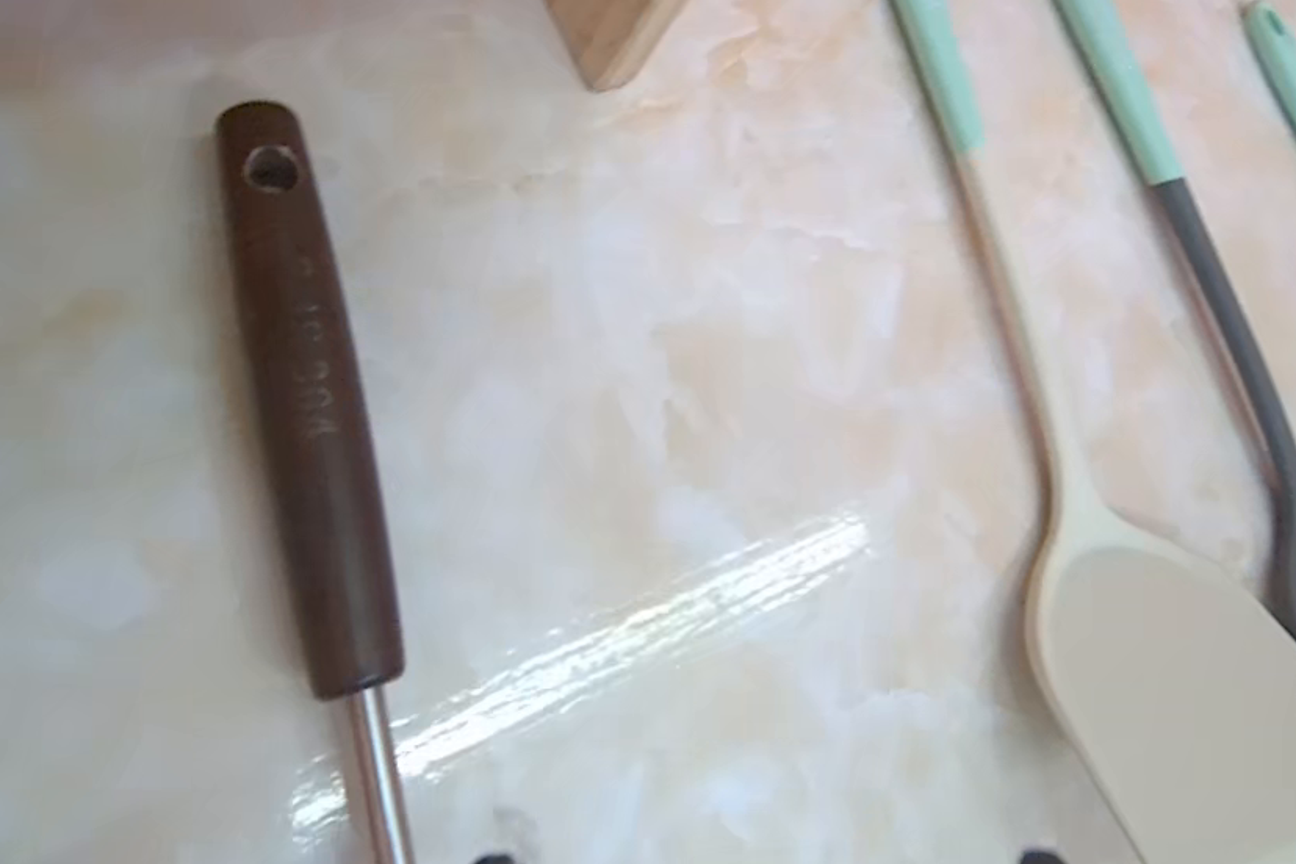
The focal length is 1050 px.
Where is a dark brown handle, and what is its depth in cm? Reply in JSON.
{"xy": [309, 399], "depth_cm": 21.0}
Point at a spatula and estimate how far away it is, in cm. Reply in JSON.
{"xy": [1237, 759], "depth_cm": 27.2}
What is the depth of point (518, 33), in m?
0.280
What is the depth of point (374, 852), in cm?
20.7
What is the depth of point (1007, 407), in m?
0.320
